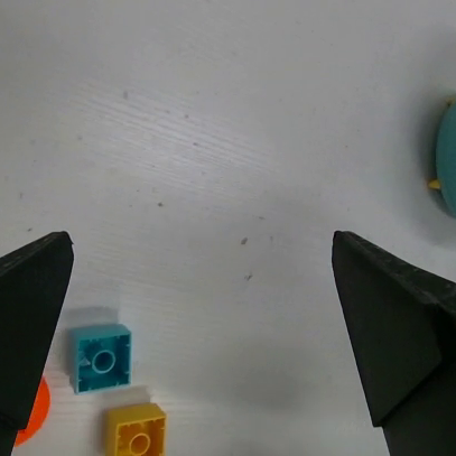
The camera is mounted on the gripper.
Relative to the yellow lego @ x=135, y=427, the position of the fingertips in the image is higher.
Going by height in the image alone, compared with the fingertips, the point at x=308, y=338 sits lower.
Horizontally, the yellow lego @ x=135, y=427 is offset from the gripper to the left.
